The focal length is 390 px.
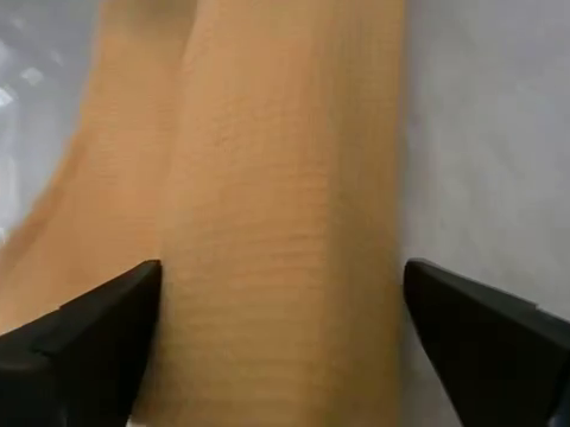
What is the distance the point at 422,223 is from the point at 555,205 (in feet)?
0.123

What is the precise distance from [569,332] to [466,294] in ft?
0.065

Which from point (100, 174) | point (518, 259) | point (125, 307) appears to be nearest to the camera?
point (125, 307)

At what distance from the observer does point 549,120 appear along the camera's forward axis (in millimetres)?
132

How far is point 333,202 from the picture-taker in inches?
3.89

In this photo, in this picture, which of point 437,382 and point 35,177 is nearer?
point 437,382

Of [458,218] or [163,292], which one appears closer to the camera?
[163,292]

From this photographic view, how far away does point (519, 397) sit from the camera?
7.3 centimetres

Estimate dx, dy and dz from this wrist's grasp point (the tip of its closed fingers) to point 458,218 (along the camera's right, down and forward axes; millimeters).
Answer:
(56, -18, 21)

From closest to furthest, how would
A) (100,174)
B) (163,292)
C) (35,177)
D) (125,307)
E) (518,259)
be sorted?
(125,307), (163,292), (518,259), (100,174), (35,177)

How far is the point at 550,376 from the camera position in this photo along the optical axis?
0.218 feet

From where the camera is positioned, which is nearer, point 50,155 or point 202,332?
point 202,332

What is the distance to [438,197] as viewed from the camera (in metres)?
0.136

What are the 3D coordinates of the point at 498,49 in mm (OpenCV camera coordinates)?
(79, -61, 150)

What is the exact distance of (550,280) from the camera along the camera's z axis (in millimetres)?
114

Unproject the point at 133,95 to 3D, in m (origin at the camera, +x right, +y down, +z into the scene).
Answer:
(-0.073, -0.057, 0.179)

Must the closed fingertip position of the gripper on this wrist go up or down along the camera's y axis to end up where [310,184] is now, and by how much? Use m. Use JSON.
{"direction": "up", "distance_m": 0.028}

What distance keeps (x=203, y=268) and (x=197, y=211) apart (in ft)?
0.051

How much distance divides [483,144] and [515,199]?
23mm

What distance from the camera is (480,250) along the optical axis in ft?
0.407

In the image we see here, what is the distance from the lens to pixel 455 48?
0.515ft

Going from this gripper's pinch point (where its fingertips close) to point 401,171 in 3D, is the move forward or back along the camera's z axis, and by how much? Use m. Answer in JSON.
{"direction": "forward", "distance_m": 0.033}

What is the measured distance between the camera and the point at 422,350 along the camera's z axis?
0.378 feet

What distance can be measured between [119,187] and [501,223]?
145 mm

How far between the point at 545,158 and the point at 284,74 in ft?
0.288

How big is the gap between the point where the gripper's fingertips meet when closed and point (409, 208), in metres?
0.054

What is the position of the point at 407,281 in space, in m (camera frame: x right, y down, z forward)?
(0.035, 0.020, 0.113)
